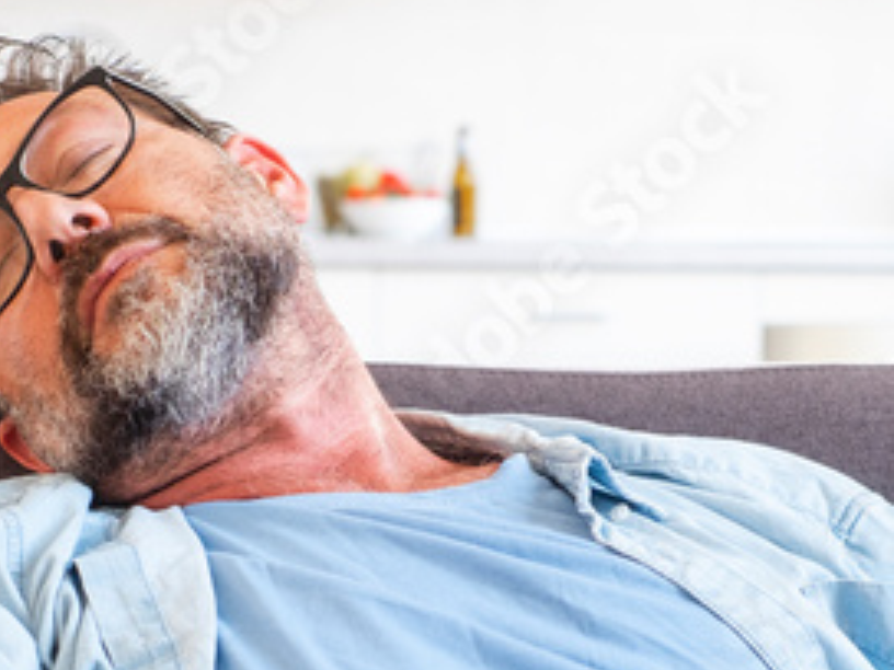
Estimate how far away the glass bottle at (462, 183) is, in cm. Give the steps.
Opposite edges: (463, 127), (463, 238)
Actual span ~ 23.2 cm
Apparent span = 238 - 127 = 111 px
Focal length ~ 2040 px
Depth = focal length * actual span / apparent span = 2040 * 23.2 / 111 = 426.4 cm
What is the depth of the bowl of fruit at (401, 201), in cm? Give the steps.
Opposite edges: (341, 201), (449, 210)
Actual span ~ 21.3 cm
Apparent span = sqrt((449 - 341)**2 + (210 - 201)**2) = 108 px
Depth = focal length * actual span / apparent span = 2040 * 21.3 / 108 = 402.3 cm
